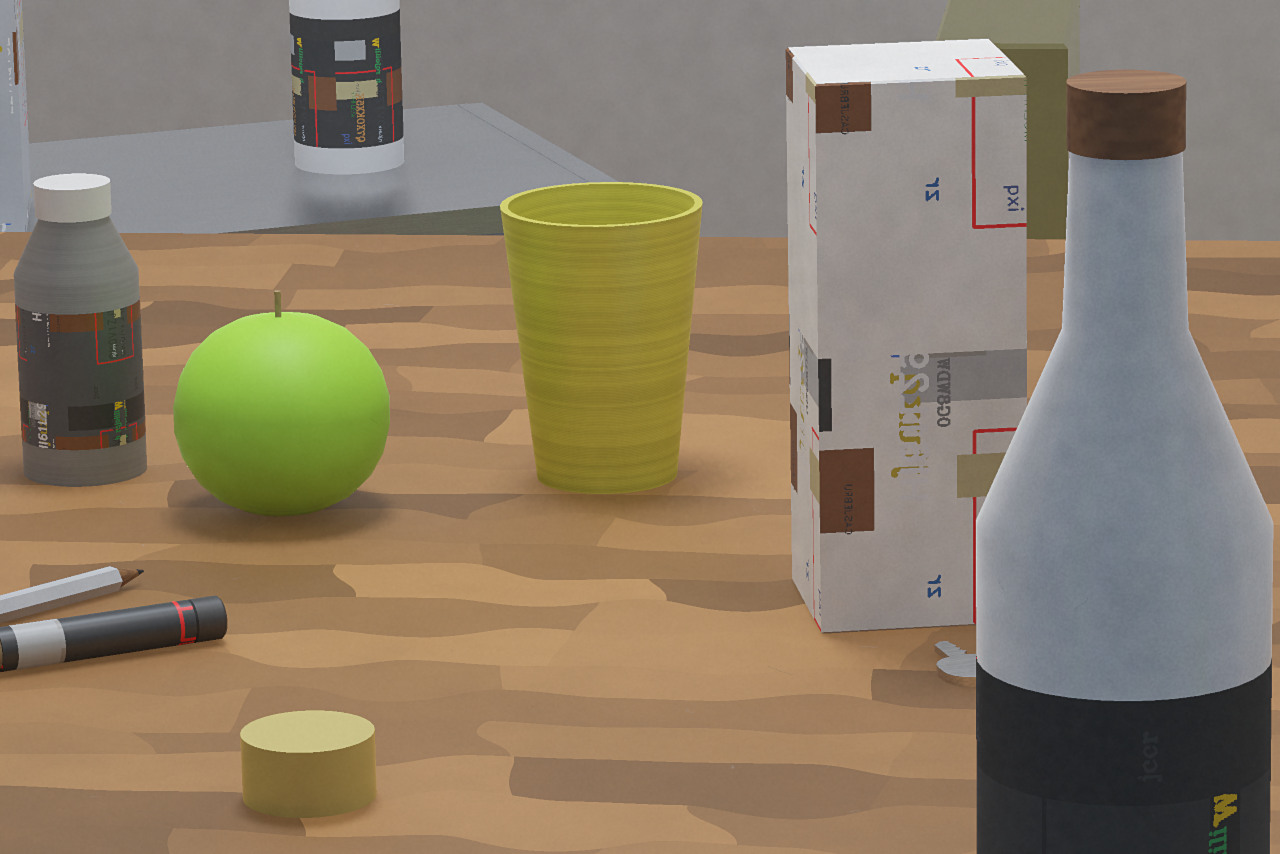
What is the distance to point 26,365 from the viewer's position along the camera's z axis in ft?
6.967

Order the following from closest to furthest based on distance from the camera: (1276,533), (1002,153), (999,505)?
(999,505), (1002,153), (1276,533)

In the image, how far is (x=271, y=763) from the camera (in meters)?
1.735

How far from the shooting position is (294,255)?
8.224 feet

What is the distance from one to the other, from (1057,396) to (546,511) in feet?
2.408

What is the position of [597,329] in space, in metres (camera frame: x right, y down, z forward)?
(-0.016, -0.038, 2.077)

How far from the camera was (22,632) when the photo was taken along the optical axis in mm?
1891

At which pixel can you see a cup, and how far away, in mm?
(604, 328), 2077 mm

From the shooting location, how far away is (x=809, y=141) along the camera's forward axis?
1.886 metres

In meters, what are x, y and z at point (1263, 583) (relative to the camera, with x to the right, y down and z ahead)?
(0.158, 0.040, 1.369)

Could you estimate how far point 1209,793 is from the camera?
1.367 metres

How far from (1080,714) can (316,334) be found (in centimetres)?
74.4

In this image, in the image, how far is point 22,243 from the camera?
2.542 m

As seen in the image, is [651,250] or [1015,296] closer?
[1015,296]

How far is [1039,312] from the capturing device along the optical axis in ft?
7.785

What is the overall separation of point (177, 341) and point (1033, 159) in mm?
2307

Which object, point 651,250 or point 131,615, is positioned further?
point 651,250

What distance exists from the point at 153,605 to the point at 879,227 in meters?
0.291
